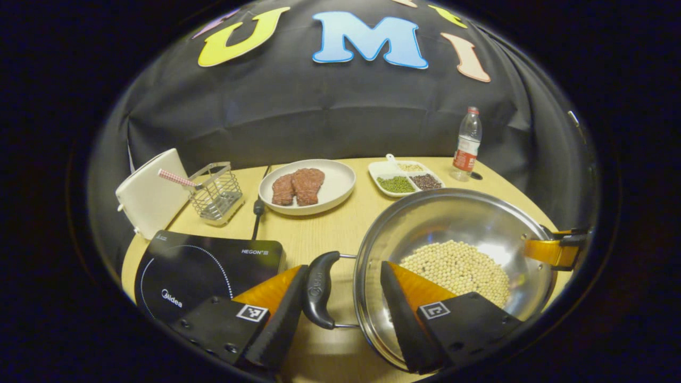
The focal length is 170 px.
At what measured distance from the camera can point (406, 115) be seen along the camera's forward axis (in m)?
0.426

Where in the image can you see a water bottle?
(467,143)

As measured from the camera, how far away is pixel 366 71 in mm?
358

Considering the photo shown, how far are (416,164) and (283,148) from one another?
1.305 feet

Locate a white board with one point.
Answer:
[149,196]

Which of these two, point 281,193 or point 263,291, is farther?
point 281,193

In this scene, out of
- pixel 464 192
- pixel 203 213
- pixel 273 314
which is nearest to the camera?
pixel 273 314

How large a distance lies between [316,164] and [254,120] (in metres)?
0.255

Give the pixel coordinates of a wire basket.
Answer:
(218, 191)

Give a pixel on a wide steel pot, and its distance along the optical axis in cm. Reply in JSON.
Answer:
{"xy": [436, 223], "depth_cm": 20.5}

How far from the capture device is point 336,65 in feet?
1.140

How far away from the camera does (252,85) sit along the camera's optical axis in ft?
1.160

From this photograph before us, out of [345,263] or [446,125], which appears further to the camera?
[446,125]

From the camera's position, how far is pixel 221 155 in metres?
0.463

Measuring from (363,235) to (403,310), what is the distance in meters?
0.195

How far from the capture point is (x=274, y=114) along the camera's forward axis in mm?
421

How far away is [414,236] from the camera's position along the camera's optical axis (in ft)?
0.655

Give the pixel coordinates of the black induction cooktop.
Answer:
[196,266]

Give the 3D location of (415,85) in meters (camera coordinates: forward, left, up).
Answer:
(0.368, -0.216, 0.360)

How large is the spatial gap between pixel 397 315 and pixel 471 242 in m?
0.200

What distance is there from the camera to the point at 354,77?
1.219 ft

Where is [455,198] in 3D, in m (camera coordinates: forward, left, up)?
(0.194, -0.154, -0.006)
